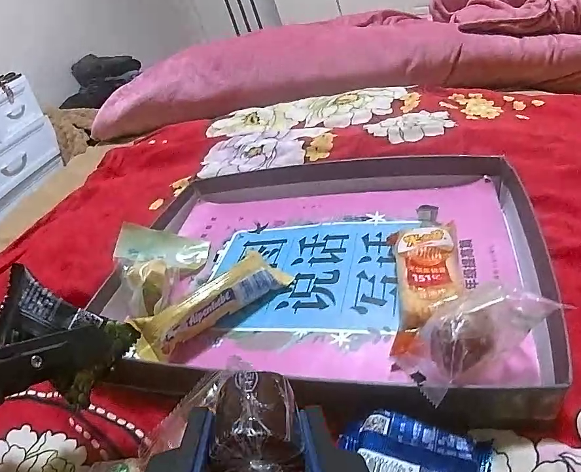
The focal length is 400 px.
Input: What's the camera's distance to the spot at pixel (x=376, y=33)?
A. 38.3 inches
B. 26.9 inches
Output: B
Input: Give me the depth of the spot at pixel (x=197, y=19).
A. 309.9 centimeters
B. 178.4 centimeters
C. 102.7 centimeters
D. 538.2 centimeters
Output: A
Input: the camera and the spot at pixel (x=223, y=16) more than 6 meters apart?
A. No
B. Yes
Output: A
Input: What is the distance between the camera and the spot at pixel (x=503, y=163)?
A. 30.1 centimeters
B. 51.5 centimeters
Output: A
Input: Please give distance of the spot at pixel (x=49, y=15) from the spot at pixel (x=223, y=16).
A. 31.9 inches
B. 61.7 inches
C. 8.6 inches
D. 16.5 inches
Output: B
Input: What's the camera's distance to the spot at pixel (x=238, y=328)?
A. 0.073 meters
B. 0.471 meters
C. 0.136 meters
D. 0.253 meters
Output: D
